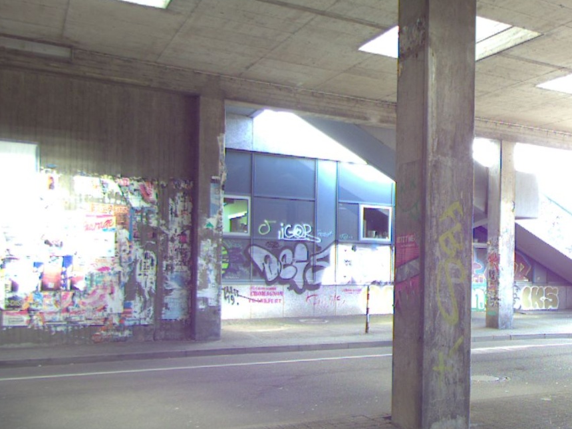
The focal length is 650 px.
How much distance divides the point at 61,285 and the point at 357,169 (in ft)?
27.9

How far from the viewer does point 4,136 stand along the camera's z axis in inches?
477

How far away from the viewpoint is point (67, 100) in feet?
40.8

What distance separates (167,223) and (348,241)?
20.9ft

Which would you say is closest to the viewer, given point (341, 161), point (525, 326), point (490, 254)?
point (525, 326)

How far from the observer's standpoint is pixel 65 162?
12346 mm

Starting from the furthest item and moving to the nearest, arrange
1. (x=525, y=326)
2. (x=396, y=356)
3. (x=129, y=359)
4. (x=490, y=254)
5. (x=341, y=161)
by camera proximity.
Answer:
(x=341, y=161) → (x=490, y=254) → (x=525, y=326) → (x=129, y=359) → (x=396, y=356)

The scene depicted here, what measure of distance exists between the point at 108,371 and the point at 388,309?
5.10m

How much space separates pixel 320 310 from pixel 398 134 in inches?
493

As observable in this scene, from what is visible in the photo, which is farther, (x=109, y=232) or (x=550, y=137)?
(x=550, y=137)

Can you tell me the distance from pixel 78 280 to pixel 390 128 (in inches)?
328

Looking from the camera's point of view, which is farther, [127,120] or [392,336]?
[127,120]

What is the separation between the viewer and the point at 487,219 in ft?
50.9

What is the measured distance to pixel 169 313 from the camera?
12.8 metres

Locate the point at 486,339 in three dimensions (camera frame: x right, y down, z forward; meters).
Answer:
(4.00, 2.40, 12.57)

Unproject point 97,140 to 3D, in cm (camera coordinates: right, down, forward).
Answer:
(-319, -122, 1254)

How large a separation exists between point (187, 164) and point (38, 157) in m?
2.43

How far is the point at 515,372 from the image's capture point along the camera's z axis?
8.23 m

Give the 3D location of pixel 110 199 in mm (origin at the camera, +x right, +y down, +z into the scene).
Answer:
(-2997, -224, 12565)

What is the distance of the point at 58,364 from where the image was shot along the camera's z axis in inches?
408

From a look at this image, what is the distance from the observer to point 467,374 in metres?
8.26

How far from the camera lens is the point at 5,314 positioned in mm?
11953

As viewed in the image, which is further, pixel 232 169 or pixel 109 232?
pixel 232 169
